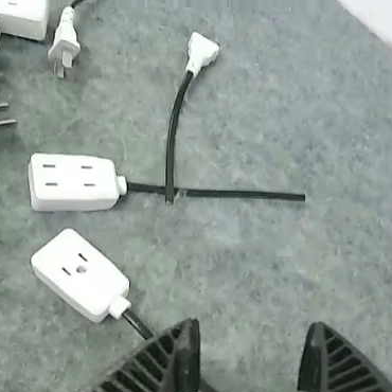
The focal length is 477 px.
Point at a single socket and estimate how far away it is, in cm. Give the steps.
Location: (79, 274)
Endpoints: (46, 244), (123, 312)
Size in the image = √((123 − 46)² + (312 − 244)²) = 103 px
Real size ≈ 5.6 cm
Depth = focal length × real size / size in the image = 477 × 5.6 / 103 = 25.9 cm
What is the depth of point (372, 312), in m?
0.351
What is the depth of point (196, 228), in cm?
32.3
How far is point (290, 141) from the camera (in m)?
0.388
